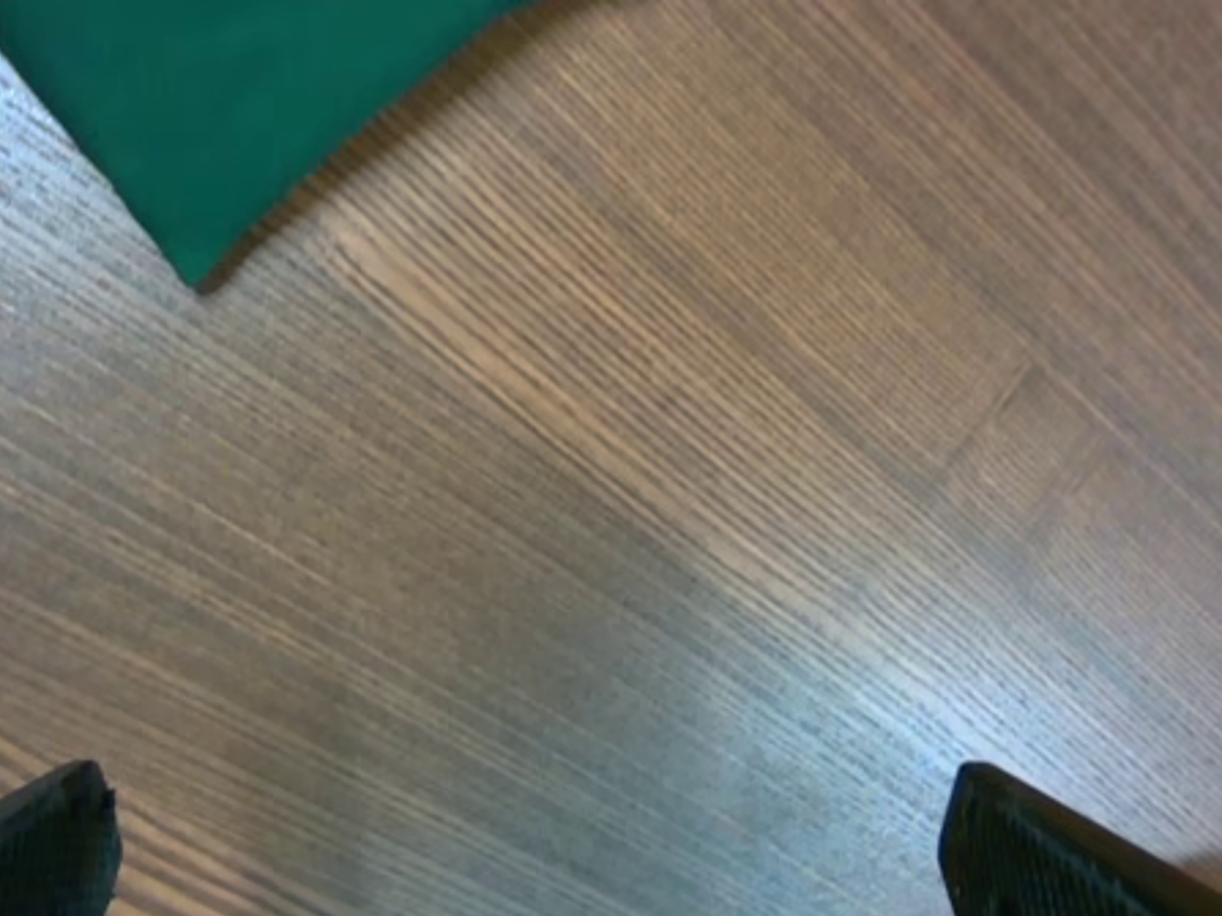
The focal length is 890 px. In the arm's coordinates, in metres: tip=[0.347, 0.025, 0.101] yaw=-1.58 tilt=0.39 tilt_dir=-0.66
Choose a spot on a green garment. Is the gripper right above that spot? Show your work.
Green garment: at (203, 94)
Where the gripper would land: (412, 569)
Gap right in the image: about -0.038 m
Gap up in the image: about 0.094 m
Image right, in the arm's axes = (cos(yaw), sin(yaw)) = (cos(-1.58), sin(-1.58)) = (-0.009, -1.000)
Image up, in the arm's axes = (-sin(yaw), cos(yaw)) = (1.000, -0.009)
Move = gap right * image right + gap up * image up = -0.038 * (-0.009, -1.000) + 0.094 * (1.000, -0.009) = (0.094, 0.037) m
New position = tip + move = (0.347, 0.025) + (0.094, 0.037) = (0.441, 0.062) m
Distance to move = sqrt(0.094^2 + 0.037^2) = 0.101 m
Lined up (within 0.02 m)? 0.101 >= 0.02, so no
